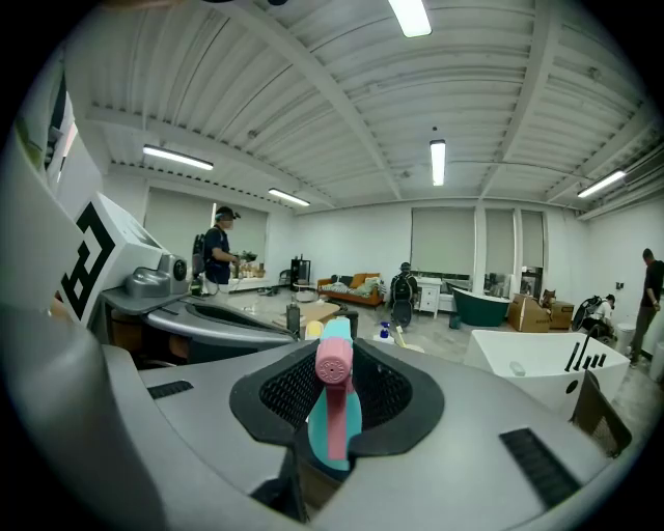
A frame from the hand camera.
Input: How far does the spot at <276, 234> lie from the point of view of this shot? Answer in a sentence.
Output: From where the picture was taken, the spot at <276, 234> is about 16.3 feet away.
Input: Can you measure the spot at <411, 226> to the spot at <276, 234>? Answer in a sentence.
Output: The actual distance between the spot at <411, 226> and the spot at <276, 234> is close to 13.4 feet.
Input: The spot at <374, 397> vs the spot at <328, 201>, which is nearer the lens? Answer in a sentence.
Output: Measured from the camera, the closer of the spot at <374, 397> and the spot at <328, 201> is the spot at <374, 397>.
Input: Depth check: which is nearer the camera, the spot at <349, 272> or the spot at <421, 303>? Answer in a sentence.
Output: In the comparison between the spot at <349, 272> and the spot at <421, 303>, the closer to the camera is the spot at <421, 303>.
Input: Could you tell me how far apart the spot at <353, 274> and the spot at <374, 397> really are? Answer in a sentence.
Output: The vector from the spot at <353, 274> to the spot at <374, 397> has a length of 14.0 feet.
Input: checking depth order, the spot at <411, 226> or the spot at <353, 274> nearer the camera? Answer in a sentence.
Output: Of the spot at <411, 226> and the spot at <353, 274>, the camera is closer to the spot at <411, 226>.
Input: how far away is the spot at <349, 272> from the spot at <328, 201>
Answer in a sentence.
Output: The distance separating the spot at <328, 201> and the spot at <349, 272> is roughly 6.7 feet.
